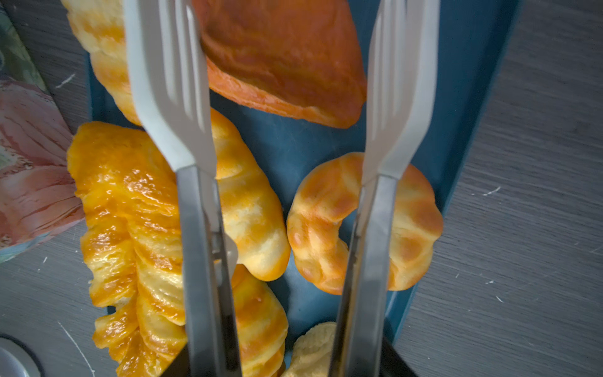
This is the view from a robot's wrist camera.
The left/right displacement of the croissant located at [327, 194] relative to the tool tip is 2.7 cm to the right.
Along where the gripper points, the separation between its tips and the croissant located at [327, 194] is 5.9 cm.
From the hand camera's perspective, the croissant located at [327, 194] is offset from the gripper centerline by 2.4 cm up.
